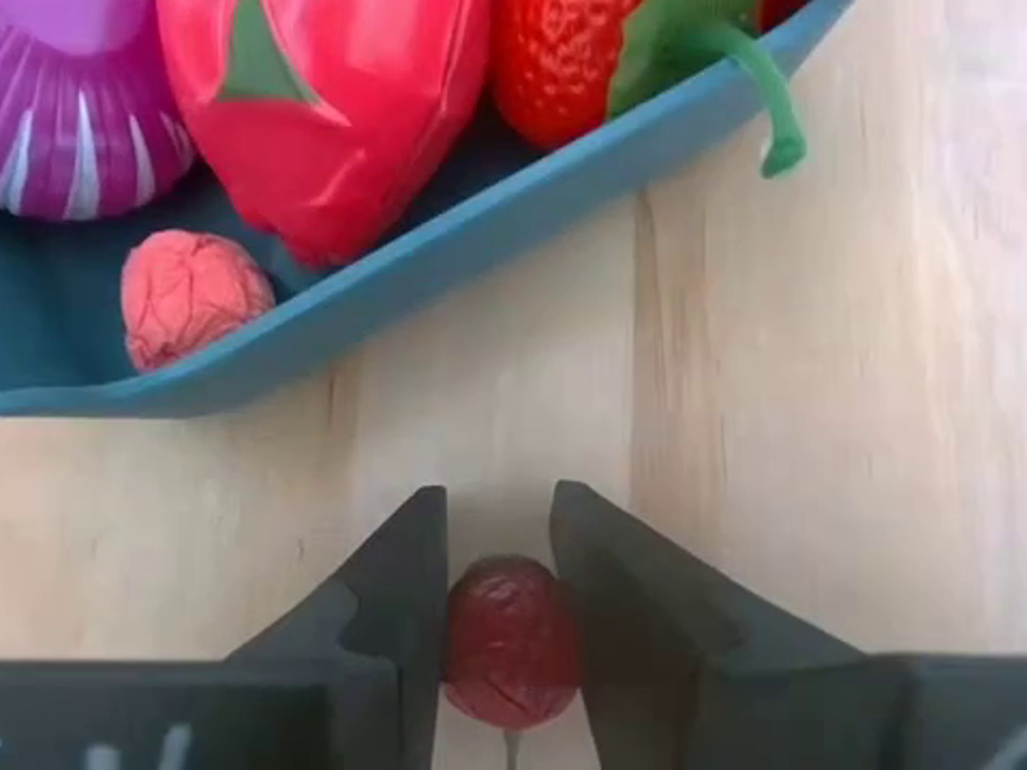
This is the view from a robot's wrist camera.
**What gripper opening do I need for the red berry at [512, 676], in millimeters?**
16 mm

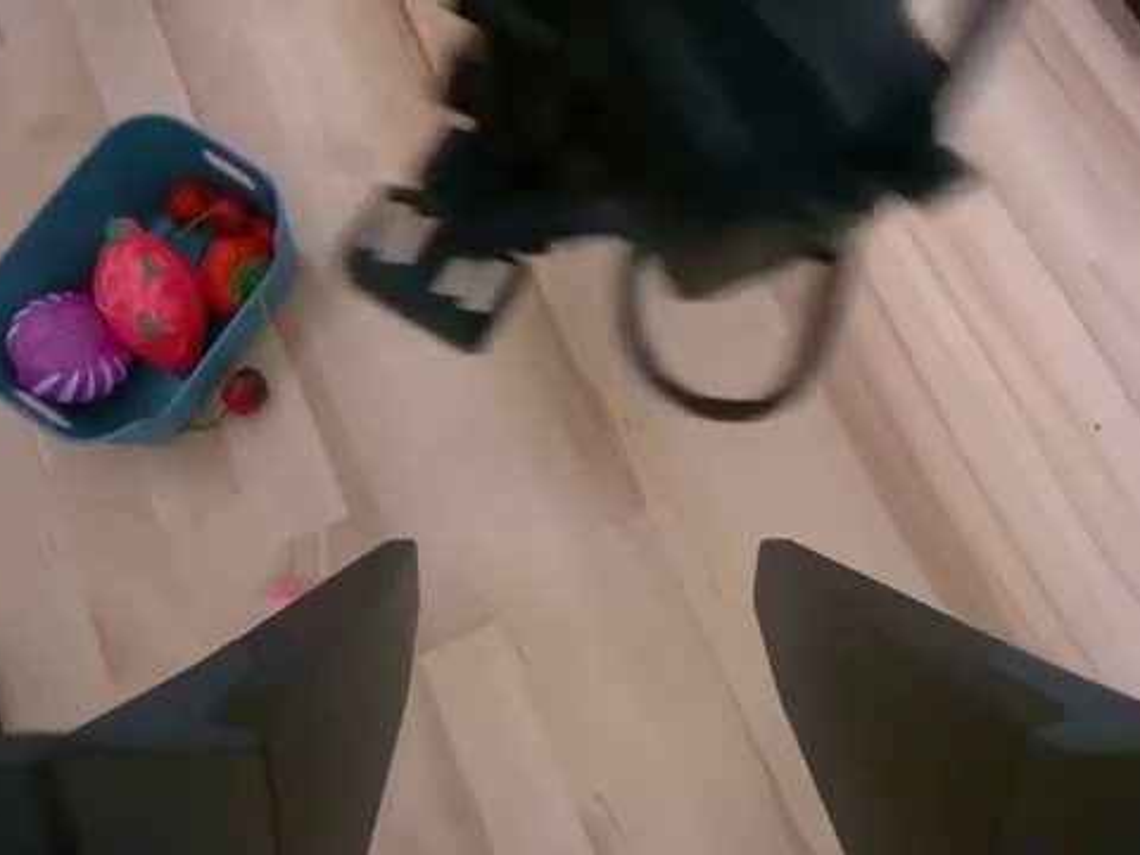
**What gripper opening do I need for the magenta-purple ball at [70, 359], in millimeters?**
49 mm

